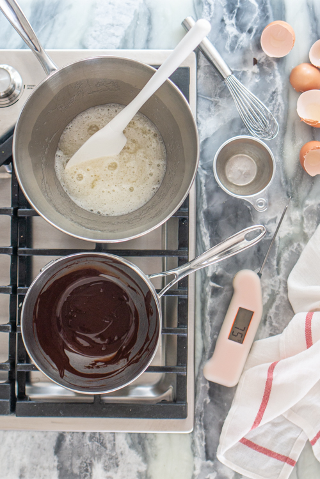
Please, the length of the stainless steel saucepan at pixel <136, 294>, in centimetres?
32.0 cm.

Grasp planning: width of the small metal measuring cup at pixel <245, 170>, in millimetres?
83 mm.

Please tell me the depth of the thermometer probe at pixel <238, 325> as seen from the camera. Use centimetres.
72.3 cm.

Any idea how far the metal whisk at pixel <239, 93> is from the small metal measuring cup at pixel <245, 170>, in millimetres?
106 mm.

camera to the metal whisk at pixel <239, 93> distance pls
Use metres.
0.736 m.

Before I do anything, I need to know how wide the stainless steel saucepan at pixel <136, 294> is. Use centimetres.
16.4 cm.

